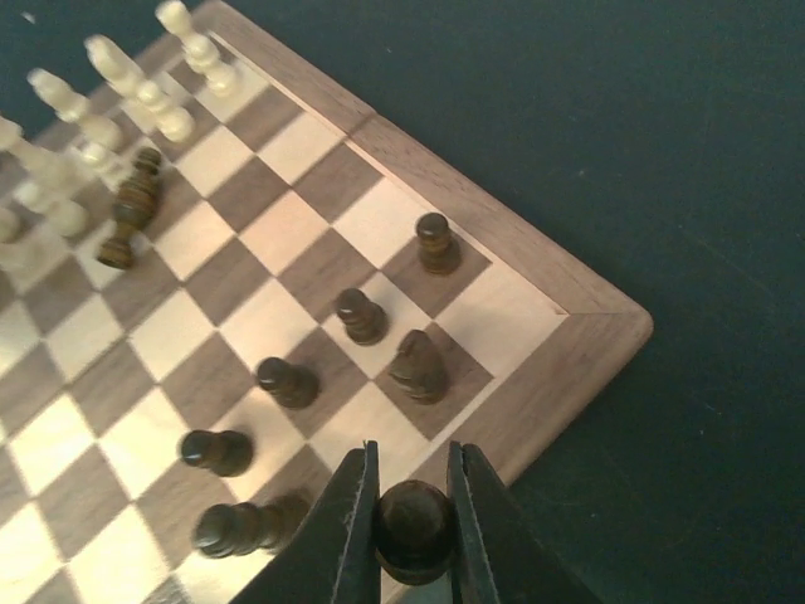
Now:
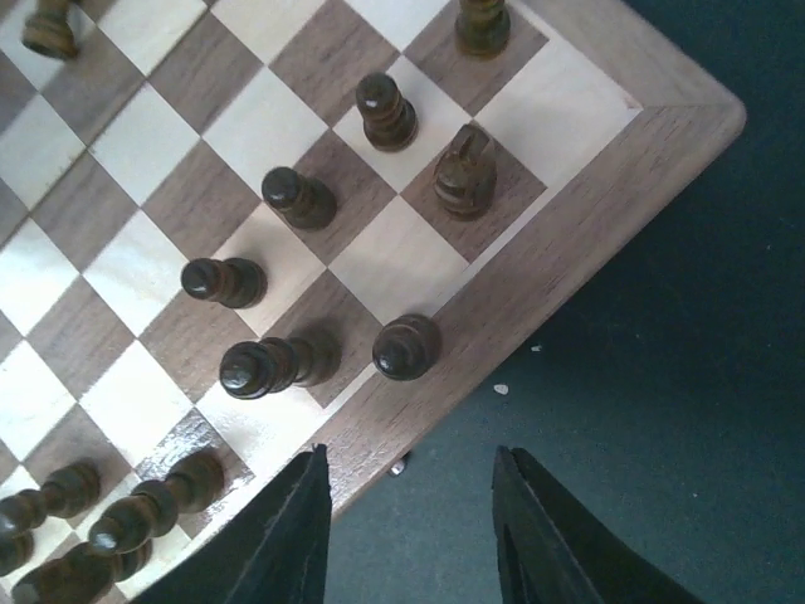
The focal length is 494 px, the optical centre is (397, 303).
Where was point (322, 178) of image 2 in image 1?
[309, 365]
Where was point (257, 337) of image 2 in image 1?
[235, 503]
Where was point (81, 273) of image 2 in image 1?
[96, 440]
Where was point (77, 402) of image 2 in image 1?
[65, 565]
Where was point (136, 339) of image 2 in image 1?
[130, 503]
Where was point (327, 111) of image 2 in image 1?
[318, 312]
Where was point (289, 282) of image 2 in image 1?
[273, 454]
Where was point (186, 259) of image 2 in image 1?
[187, 430]
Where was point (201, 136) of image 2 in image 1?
[217, 329]
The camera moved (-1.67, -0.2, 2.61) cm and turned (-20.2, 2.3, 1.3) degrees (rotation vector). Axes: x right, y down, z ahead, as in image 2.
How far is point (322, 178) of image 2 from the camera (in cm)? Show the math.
Same point in image 1: (309, 365)
Lens distortion: small
Without the rotation = (309, 365) rotated by (20.2, -2.3, -1.3) degrees = (286, 191)
Shift in x = 286 - 322 = -36 px
Pixels from centre = 286 - 397 = -111 px
Depth = (focal length * move right - pixels from centre * move ahead) / shift = (494 * (-1.67) - (-111) * 2.61) / (-36) = (-824.98 - (-289.71)) / (-36) = -535.27 / (-36) = 14.9 cm
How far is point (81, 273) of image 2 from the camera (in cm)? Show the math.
Same point in image 1: (96, 440)
Lens distortion: small
Without the rotation = (96, 440) rotated by (20.2, -2.3, -1.3) degrees = (81, 270)
Shift in y = 270 - 273 = -3 px, too small to triangulate
Estimated depth ~ 16.3 cm
